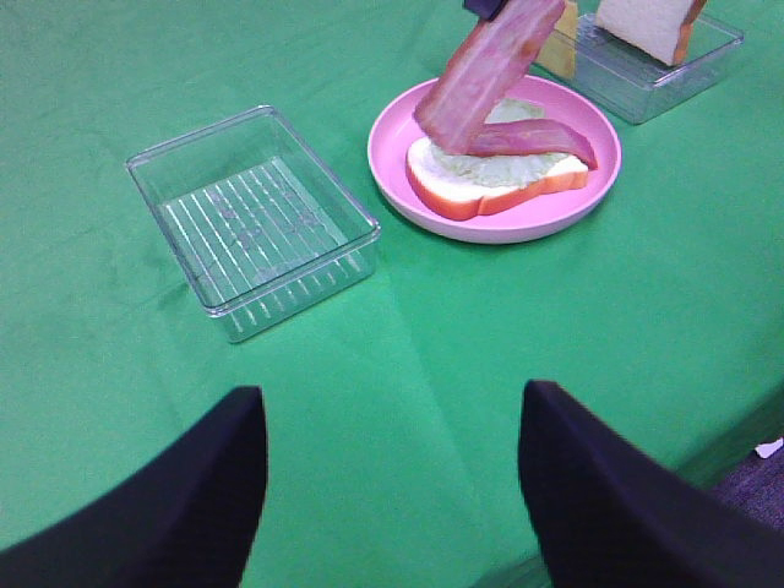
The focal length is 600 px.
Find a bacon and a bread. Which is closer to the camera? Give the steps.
Bacon: at (499, 52), depth: about 42.9 cm
Bread: at (657, 25), depth: about 61.3 cm
Depths: 42.9 < 61.3
Closer to the camera: bacon
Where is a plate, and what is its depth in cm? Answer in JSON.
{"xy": [545, 214], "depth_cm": 49.4}
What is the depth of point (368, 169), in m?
0.547
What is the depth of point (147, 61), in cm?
68.7
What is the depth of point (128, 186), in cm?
54.7
